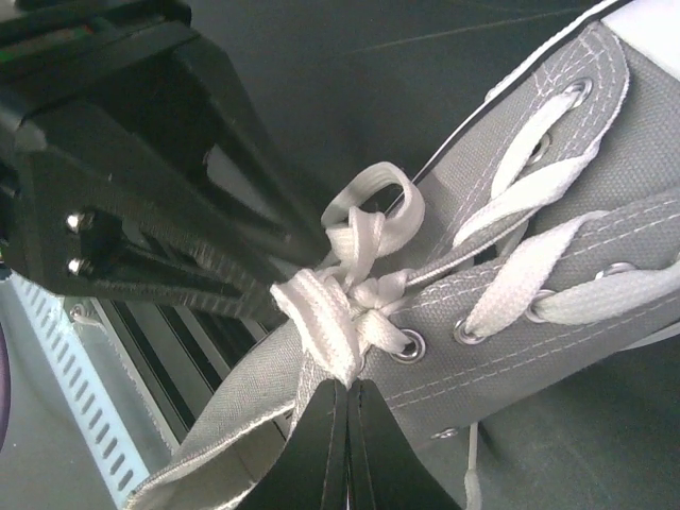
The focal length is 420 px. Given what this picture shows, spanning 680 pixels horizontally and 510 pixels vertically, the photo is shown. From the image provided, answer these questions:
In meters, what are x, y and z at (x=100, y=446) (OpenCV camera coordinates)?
(-0.147, 0.119, 0.257)

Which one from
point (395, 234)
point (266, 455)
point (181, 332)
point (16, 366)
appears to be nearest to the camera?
point (395, 234)

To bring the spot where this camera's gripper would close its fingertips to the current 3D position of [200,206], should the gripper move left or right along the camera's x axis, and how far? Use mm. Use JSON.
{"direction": "left", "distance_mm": 38}

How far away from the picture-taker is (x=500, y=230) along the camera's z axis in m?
0.101

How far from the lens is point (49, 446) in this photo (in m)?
0.286

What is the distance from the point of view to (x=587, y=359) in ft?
0.324

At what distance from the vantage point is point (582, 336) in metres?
0.095

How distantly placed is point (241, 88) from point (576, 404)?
0.493 feet

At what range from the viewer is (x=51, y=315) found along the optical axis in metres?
0.293

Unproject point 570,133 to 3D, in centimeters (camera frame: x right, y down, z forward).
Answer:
(5.7, -3.0, 10.0)

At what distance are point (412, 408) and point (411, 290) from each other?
0.031 meters

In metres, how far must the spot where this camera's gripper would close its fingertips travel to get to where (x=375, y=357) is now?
0.013

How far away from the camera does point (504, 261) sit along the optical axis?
0.093 meters

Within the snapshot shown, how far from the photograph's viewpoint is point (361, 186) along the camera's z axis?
0.539ft

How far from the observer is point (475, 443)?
0.151m

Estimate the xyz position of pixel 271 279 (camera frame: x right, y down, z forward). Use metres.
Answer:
(-0.018, 0.007, 0.118)

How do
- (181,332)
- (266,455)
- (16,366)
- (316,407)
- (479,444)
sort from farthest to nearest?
1. (16,366)
2. (181,332)
3. (266,455)
4. (479,444)
5. (316,407)

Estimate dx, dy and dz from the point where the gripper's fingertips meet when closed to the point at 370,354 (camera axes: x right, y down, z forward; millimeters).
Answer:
(6, -9, 7)

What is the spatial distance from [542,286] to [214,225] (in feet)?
0.266

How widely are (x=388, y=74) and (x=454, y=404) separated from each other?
135 mm

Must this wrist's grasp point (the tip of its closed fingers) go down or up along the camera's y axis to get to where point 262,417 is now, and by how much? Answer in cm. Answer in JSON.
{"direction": "down", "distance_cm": 1.9}

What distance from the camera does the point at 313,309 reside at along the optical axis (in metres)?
0.097

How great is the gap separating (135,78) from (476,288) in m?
0.105

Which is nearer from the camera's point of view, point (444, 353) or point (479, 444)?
point (444, 353)

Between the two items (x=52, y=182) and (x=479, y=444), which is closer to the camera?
(x=52, y=182)

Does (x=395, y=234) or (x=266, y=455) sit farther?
(x=266, y=455)

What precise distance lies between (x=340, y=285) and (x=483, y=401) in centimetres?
4.7
